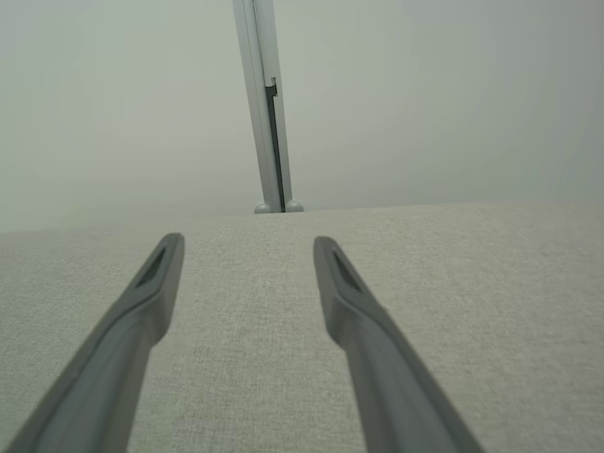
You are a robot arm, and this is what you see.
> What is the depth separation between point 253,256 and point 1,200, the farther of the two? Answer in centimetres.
About 43.7 centimeters.
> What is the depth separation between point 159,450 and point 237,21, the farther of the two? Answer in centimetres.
About 39.0 centimeters.
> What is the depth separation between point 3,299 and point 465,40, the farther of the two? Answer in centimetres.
About 27.5 centimeters.
